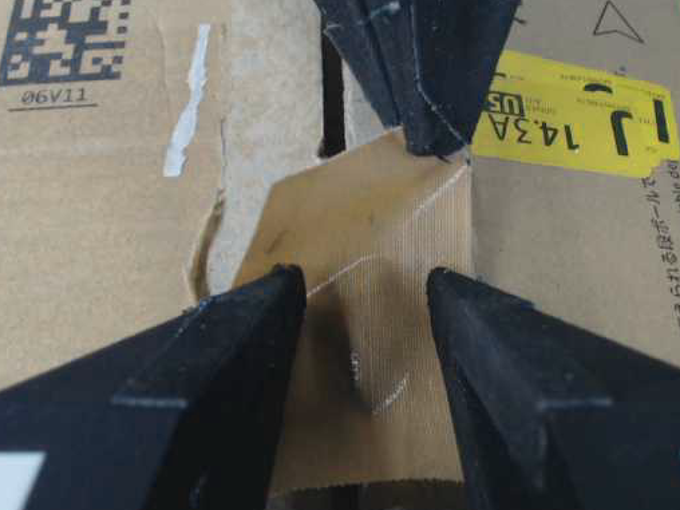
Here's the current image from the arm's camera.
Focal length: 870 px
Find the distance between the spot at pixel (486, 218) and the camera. The estimated depth of the spot at pixel (486, 218) from the camera is 19cm.
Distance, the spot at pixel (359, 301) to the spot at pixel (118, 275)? From the spot at pixel (359, 301) to the spot at pixel (118, 275) it is 5cm.
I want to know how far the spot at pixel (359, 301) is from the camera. The spot at pixel (359, 301) has a depth from the camera of 17cm.
